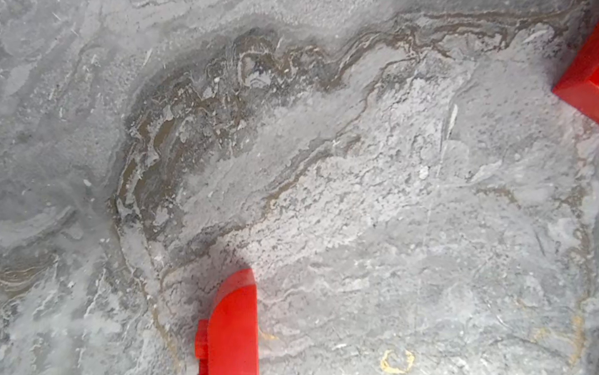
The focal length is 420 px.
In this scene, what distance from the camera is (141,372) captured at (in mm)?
179

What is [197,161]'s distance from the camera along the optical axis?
183mm

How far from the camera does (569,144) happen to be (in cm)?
21.0

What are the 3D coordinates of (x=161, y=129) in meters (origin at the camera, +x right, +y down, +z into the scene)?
(-0.063, -0.025, 0.181)

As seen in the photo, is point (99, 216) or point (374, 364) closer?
point (99, 216)

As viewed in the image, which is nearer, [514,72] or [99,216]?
[99,216]

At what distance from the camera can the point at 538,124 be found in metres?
0.208

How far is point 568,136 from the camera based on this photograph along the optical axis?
21.0 cm

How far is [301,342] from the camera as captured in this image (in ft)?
0.627

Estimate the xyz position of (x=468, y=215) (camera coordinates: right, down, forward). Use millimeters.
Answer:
(69, 11, 203)

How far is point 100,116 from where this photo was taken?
0.577ft

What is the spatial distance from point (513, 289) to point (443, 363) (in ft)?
0.138

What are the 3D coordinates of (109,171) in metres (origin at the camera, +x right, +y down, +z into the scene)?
(-0.086, -0.007, 0.177)

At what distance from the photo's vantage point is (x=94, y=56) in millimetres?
176

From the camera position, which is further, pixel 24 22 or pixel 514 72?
pixel 514 72

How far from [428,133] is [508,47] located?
1.86 inches

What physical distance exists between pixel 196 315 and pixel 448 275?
111 millimetres

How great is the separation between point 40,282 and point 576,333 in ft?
0.772

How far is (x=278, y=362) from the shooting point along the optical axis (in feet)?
0.622

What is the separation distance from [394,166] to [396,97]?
1.10 inches

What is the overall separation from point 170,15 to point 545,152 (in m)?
0.172
